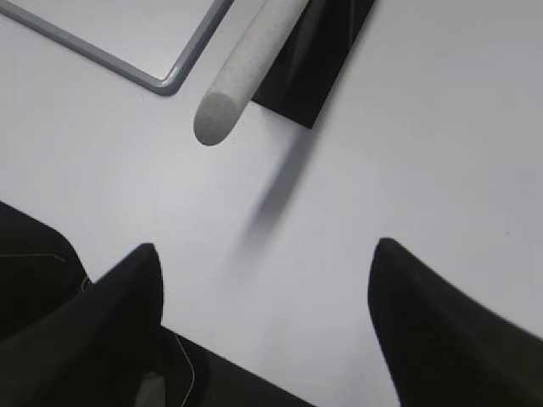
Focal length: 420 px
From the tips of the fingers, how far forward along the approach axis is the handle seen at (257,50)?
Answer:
Something like 9.3 centimeters.
